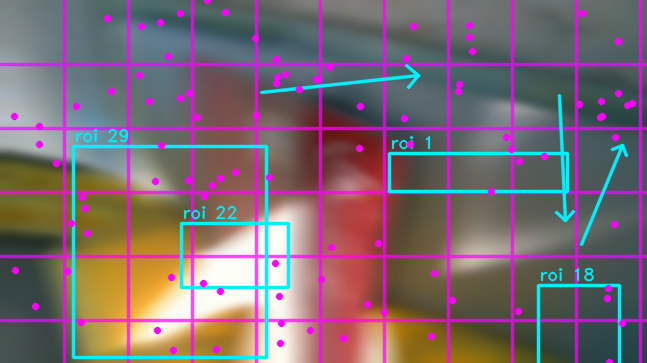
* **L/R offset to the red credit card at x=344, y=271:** Right 0.6cm
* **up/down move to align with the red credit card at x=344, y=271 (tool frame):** Up 1.5cm
